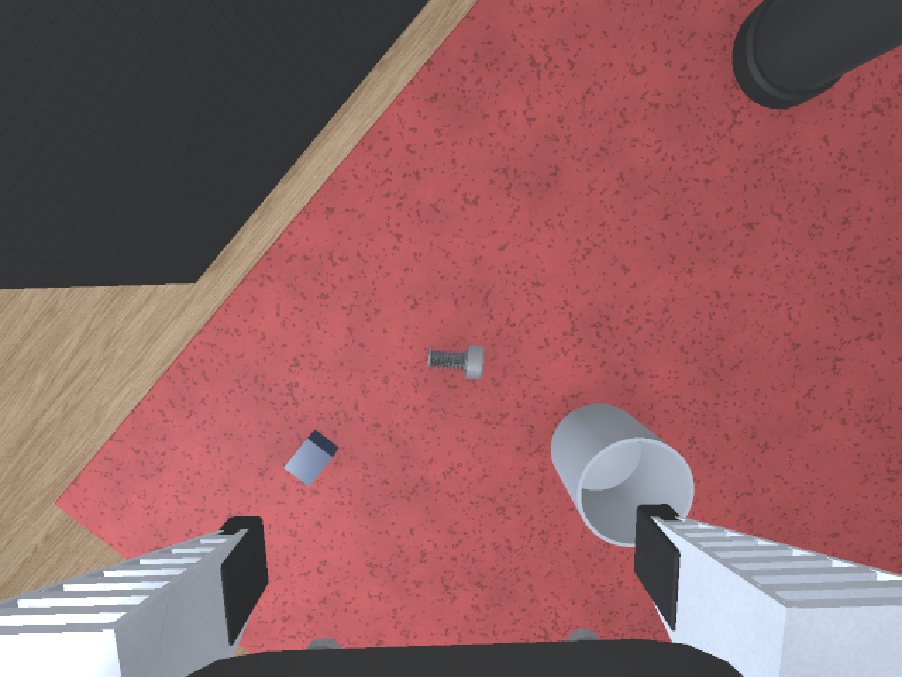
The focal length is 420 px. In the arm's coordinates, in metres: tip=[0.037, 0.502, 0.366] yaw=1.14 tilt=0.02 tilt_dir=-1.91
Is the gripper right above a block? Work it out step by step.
Block: pixel (312, 457)
Going straight down, the gripper lands at: (451, 348)
Offset right in the picture ≈ -0.131 m
Offset up in the picture ≈ -0.095 m
Picture right, in the arm's axes = (cos(yaw), sin(yaw)) = (cos(1.14), sin(1.14)) = (0.418, 0.909)
Picture up, in the arm's axes = (-sin(yaw), cos(yaw)) = (-0.909, 0.418)
Move = offset right · picture right + offset up · picture up = -0.131 · (0.418, 0.909) + (-0.095) · (-0.909, 0.418) = (0.032, -0.159) m
Goal = tip + move = (0.037, 0.502) + (0.032, -0.159) = (0.069, 0.343) m
Length of the move = √(0.032² + (-0.159)²) = 0.162 m
Lined up (within 0.02 m)? 0.162 ≥ 0.02, so no
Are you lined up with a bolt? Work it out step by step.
Bolt: pixel (464, 361)
Going straight down, the gripper lands at: (451, 348)
Offset right in the picture ≈ 0.012 m
Offset up in the picture ≈ -0.009 m
Picture right, in the arm's axes = (cos(yaw), sin(yaw)) = (cos(1.14), sin(1.14)) = (0.418, 0.909)
Picture up, in the arm's axes = (-sin(yaw), cos(yaw)) = (-0.909, 0.418)
Move = offset right · picture right + offset up · picture up = 0.012 · (0.418, 0.909) + (-0.009) · (-0.909, 0.418) = (0.013, 0.007) m
Goal = tip + move = (0.037, 0.502) + (0.013, 0.007) = (0.050, 0.509) m
Length of the move = √(0.013² + 0.007²) = 0.015 m
Lined up (within 0.02 m)? 0.015 < 0.02, so yes
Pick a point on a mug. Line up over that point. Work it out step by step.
Mug: pixel (618, 470)
Going straight down, the gripper lands at: (451, 348)
Offset right in the picture ≈ 0.161 m
Offset up in the picture ≈ -0.124 m
Picture right, in the arm's axes = (cos(yaw), sin(yaw)) = (cos(1.14), sin(1.14)) = (0.418, 0.909)
Picture up, in the arm's axes = (-sin(yaw), cos(yaw)) = (-0.909, 0.418)
Move = offset right · picture right + offset up · picture up = 0.161 · (0.418, 0.909) + (-0.124) · (-0.909, 0.418) = (0.180, 0.095) m
Goal = tip + move = (0.037, 0.502) + (0.180, 0.095) = (0.217, 0.597) m
Length of the move = √(0.180² + 0.095²) = 0.204 m
Lined up already (within 0.02 m)? 0.204 ≥ 0.02, so no
